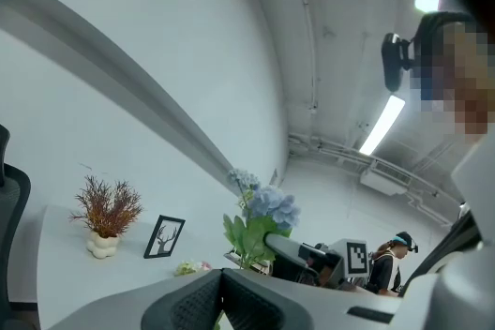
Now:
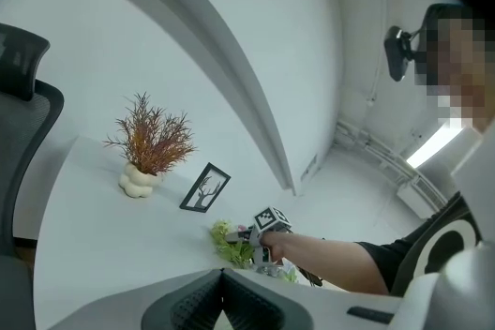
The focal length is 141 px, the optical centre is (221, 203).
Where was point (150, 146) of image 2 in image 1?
[105, 217]
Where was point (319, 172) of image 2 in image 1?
[283, 182]
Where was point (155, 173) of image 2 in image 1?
[115, 235]
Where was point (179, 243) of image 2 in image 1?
hidden
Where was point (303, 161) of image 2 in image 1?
[264, 178]
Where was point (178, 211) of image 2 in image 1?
[143, 261]
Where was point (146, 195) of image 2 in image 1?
[111, 254]
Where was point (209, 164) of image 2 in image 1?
[160, 216]
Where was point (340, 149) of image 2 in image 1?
[297, 158]
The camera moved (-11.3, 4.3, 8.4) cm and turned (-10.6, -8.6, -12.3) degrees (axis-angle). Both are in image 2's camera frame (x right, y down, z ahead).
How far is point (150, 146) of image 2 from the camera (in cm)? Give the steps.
In image 1: (105, 217)
Lens distortion: too large to triangulate
Depth ≈ 33.3 cm
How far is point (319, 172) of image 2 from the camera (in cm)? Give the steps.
In image 1: (283, 182)
Lens distortion: too large to triangulate
Depth ≈ 275.7 cm
